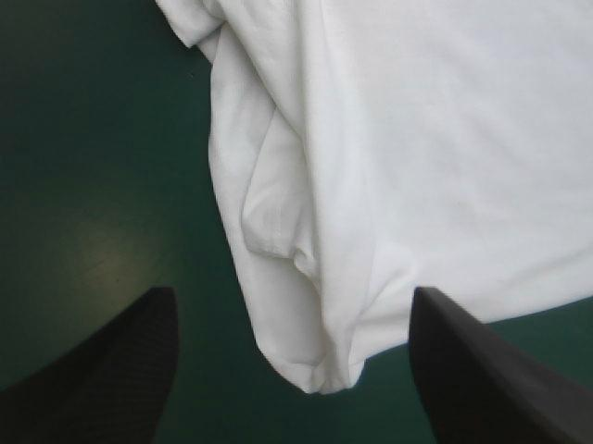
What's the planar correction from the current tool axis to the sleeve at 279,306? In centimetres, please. Left: 0.8 cm / down: 8.5 cm.
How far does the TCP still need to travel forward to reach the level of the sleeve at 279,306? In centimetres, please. Approximately 13.2 cm.
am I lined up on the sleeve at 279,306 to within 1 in nope
